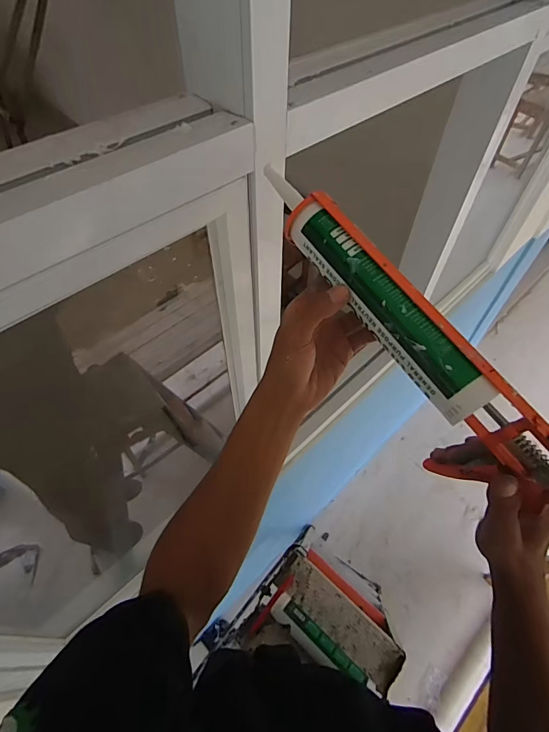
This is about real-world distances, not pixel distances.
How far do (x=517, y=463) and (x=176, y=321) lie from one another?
6.668 feet

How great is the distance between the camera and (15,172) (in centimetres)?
31.5

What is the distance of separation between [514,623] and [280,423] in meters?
0.265

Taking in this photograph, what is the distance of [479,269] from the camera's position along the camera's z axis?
151.4cm

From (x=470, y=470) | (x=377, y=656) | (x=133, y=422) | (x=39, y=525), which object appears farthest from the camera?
(x=39, y=525)

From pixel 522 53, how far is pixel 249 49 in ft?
2.062

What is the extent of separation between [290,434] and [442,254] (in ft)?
2.742

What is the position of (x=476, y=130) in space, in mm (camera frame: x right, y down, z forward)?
(407, -473, 788)

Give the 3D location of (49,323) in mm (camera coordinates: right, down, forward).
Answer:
(-477, -89, 829)

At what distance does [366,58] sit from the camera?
478mm

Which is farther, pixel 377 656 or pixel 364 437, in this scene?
pixel 364 437

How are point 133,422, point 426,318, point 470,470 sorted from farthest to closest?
point 133,422 > point 470,470 > point 426,318

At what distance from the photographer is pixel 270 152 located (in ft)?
1.306

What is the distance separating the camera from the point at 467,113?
2.569ft

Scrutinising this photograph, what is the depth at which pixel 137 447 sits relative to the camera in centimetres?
216.8

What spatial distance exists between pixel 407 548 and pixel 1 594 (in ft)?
6.399

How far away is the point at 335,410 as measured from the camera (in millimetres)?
1196

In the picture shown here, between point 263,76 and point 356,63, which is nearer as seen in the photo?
point 263,76

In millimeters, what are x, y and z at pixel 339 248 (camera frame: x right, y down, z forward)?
(54, -97, 322)

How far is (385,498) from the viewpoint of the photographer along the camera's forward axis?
6.836 feet

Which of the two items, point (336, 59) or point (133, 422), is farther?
point (133, 422)

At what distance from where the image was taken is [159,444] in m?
2.210

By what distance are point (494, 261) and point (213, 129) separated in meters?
1.476
